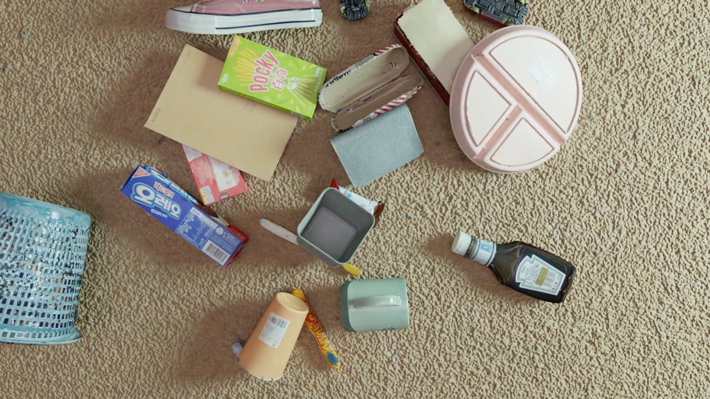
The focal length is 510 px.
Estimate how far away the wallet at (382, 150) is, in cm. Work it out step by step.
Edges: (341, 165), (415, 128)
True size ~ 13.2 cm
Apparent size = sqrt((415 - 341)**2 + (165 - 128)**2) = 83 px
Distance = focal length * true size / apparent size = 510 * 13.2 / 83 = 81.1 cm
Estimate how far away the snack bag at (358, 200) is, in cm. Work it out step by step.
Edges: (332, 179), (379, 219)
True size ~ 10.1 cm
Apparent size = sqrt((379 - 332)**2 + (219 - 179)**2) = 62 px
Distance = focal length * true size / apparent size = 510 * 10.1 / 62 = 83.1 cm
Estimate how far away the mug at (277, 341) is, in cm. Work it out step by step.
Edges: (300, 299), (253, 376)
True size ~ 14.5 cm
Apparent size = sqrt((300 - 253)**2 + (376 - 299)**2) = 90 px
Distance = focal length * true size / apparent size = 510 * 14.5 / 90 = 82.2 cm
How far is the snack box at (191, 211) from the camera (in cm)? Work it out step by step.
Edges: (129, 175), (238, 255)
True size ~ 21.9 cm
Apparent size = sqrt((238 - 129)**2 + (255 - 175)**2) = 135 px
Distance = focal length * true size / apparent size = 510 * 21.9 / 135 = 82.7 cm
